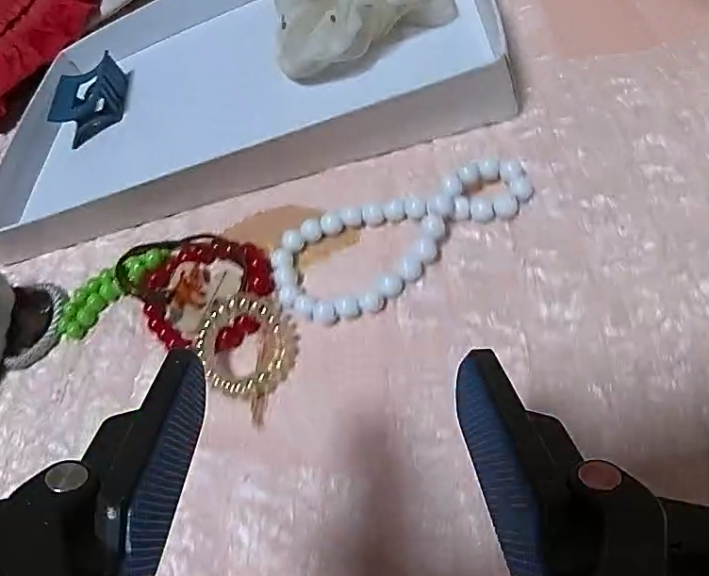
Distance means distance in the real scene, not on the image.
- distance from the point at (544,309) to the point at (465,546): 8.3 cm.
- camera range to the point at (140,278): 26.3 cm.
- closer to viewer the point at (618,320) vs the point at (373,257): The point at (618,320).
- camera range to the point at (465,546): 16.1 cm.
- the point at (387,217) depth (from camera): 23.7 cm.
- the point at (544,309) range from camera: 19.3 cm.
